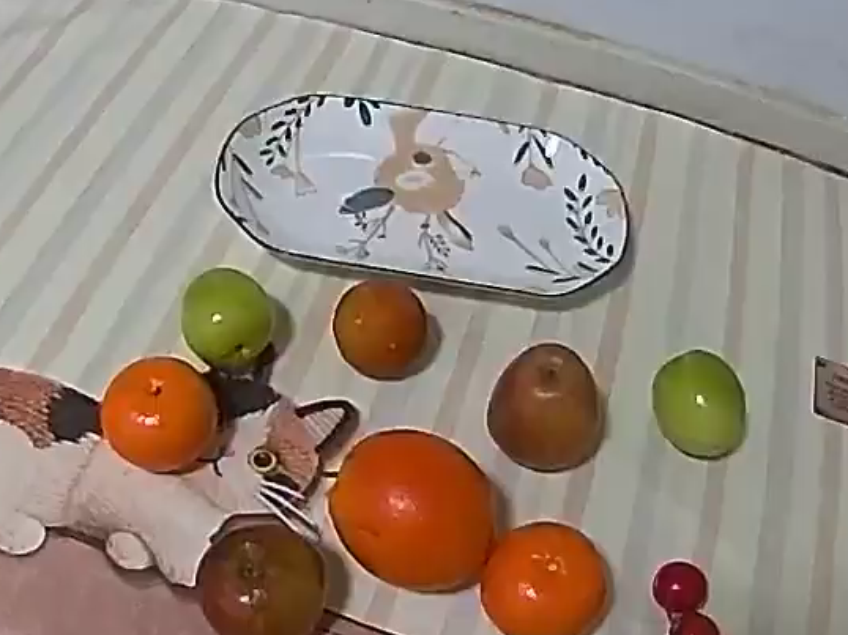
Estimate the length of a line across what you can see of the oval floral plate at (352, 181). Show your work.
Physical size ≈ 28.0 cm
Opposite edges: (218, 159), (628, 228)
Apparent size = √((628 − 218)² + (228 − 159)²) = 416 px
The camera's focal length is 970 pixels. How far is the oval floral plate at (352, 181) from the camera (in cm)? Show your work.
Distance from the camera = focal length × physical size / apparent size = 970 × 28.0 / 416 = 65.3 cm
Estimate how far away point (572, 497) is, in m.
0.533
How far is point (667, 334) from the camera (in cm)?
60.0
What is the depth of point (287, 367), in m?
0.577
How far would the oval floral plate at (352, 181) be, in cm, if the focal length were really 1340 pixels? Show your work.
Distance from the camera = focal length × physical size / apparent size = 1340 × 28.0 / 416 = 90.2 cm
